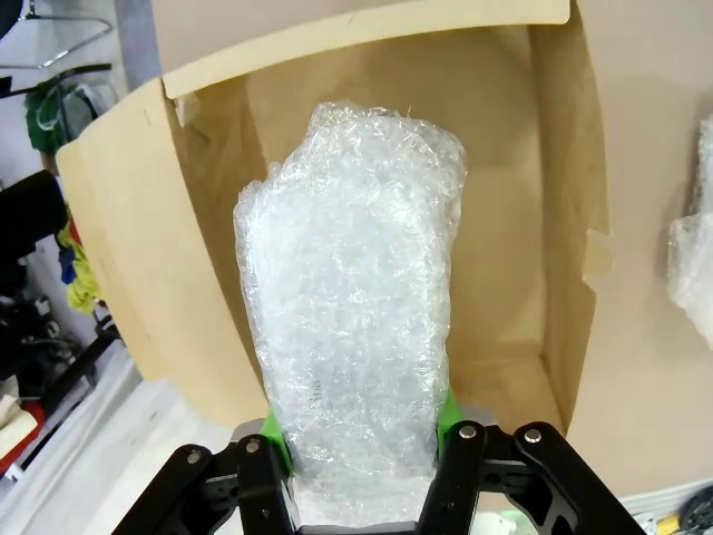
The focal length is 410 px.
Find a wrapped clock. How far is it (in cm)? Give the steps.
Pixel: (352, 291)
Endpoints: (248, 312), (449, 316)
Apparent span = sqrt((449 - 248)^2 + (316 - 312)^2) = 201 px
Real span: about 5.4 cm
Depth = focal length * real span / apparent span = 410 * 5.4 / 201 = 11.0 cm
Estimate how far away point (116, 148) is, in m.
0.210
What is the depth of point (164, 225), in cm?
20.8
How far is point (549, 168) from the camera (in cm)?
21.3
